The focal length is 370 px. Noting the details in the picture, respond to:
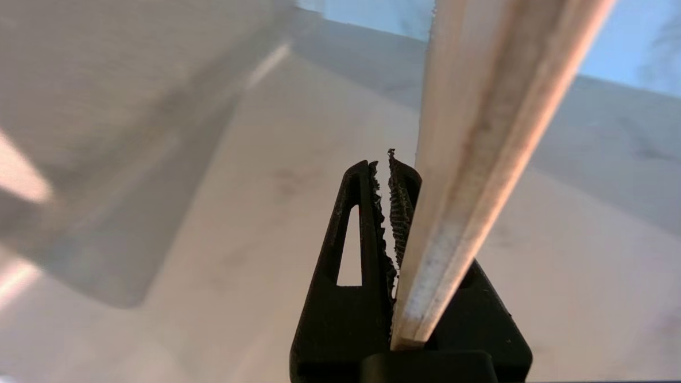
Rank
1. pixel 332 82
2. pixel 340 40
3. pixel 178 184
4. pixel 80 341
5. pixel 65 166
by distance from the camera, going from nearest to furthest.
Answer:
pixel 80 341 < pixel 65 166 < pixel 178 184 < pixel 332 82 < pixel 340 40

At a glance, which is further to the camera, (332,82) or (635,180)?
(332,82)

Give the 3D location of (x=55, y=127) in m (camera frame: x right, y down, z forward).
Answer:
(-0.229, -0.052, 0.298)

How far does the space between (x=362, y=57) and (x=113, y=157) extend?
1.144 feet

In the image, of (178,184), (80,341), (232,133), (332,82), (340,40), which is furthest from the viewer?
(340,40)

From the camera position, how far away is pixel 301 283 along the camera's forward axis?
1.015ft

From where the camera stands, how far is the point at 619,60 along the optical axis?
0.47m

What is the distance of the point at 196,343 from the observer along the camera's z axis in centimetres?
27.8

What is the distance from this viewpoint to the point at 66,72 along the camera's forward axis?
0.969ft

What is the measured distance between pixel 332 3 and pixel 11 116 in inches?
18.61

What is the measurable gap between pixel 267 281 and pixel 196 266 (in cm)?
6.4

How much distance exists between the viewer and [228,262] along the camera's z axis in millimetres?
322

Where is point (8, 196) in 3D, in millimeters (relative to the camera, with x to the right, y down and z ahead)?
(-250, 3, 282)

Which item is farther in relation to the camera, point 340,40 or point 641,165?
point 340,40

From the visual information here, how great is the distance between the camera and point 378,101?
0.47 metres

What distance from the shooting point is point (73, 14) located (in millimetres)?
288

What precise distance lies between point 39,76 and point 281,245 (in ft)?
0.74

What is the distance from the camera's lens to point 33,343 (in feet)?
0.89

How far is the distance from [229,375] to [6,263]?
0.648 ft

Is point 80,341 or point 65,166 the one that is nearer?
point 80,341

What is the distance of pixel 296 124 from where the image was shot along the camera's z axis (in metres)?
0.44

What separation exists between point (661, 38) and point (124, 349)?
0.65 m

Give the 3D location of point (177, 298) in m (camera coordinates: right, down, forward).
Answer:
(-0.132, 0.086, 0.300)
